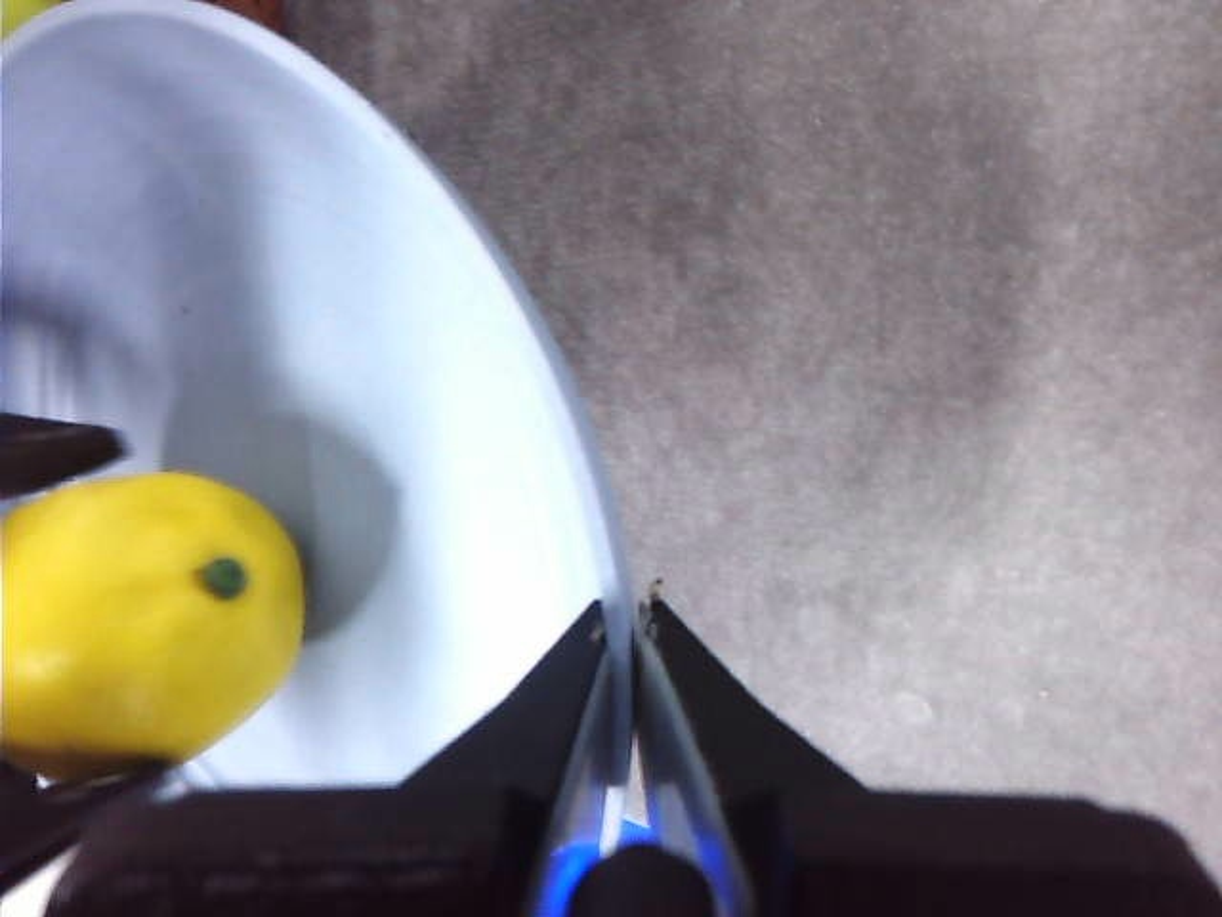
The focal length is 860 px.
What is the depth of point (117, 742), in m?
0.165
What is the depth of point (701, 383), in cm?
23.2
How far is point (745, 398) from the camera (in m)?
0.226
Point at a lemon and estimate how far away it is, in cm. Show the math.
Pixel: (134, 612)
Endpoints: (152, 472), (152, 761)
Size in pixels = 761 - 472 = 289 px
Physical size ≈ 5.8 cm
Depth = focal length × physical size / size in pixels = 860 × 5.8 / 289 = 17.3 cm
